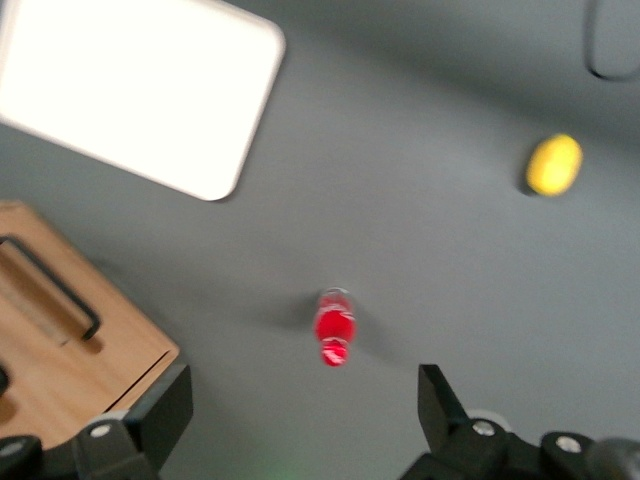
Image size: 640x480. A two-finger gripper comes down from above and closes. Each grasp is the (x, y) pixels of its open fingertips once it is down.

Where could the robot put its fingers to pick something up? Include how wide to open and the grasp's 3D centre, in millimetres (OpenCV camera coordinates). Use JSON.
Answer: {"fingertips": [[523, 154], [573, 180]], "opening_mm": 86, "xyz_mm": [325, -106, 555]}

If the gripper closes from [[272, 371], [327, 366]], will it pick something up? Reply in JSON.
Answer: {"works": false, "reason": "misses"}

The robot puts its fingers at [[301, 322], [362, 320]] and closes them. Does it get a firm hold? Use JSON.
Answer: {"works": false, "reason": "misses"}

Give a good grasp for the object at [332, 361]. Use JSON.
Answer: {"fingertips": [[313, 345], [355, 343]]}

